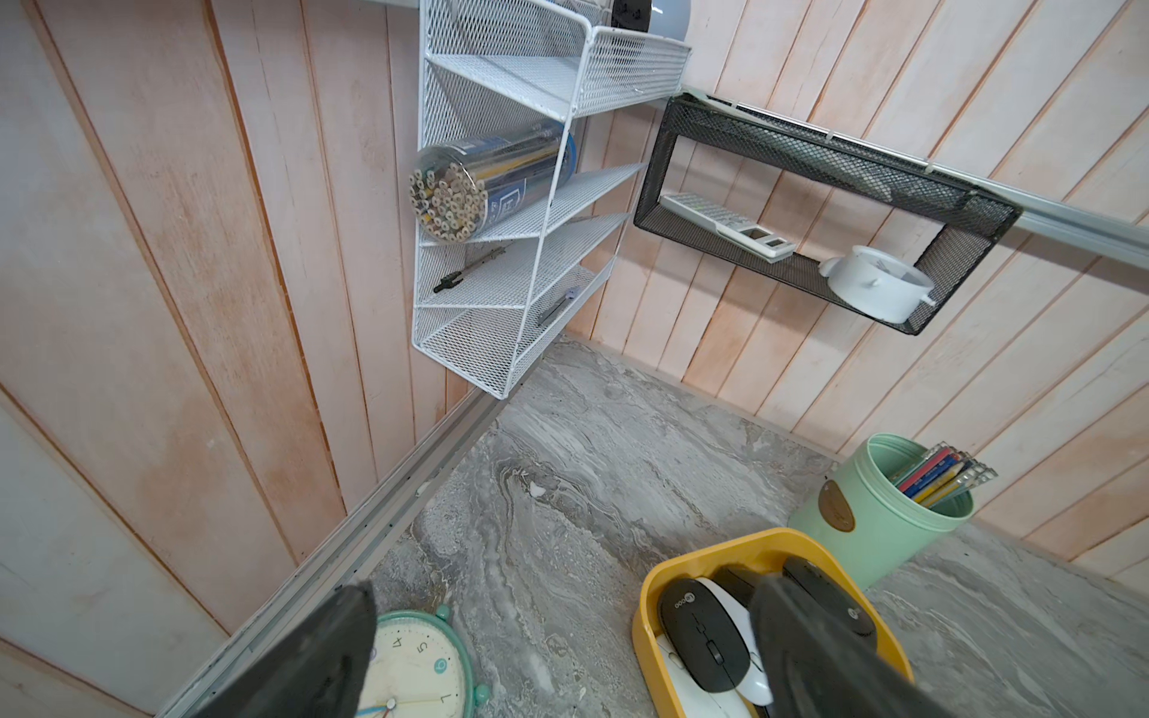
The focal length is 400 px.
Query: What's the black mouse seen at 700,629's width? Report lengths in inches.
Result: 2.2 inches
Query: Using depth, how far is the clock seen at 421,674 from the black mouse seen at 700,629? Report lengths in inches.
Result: 9.6 inches
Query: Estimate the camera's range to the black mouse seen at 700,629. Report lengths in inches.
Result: 14.4 inches
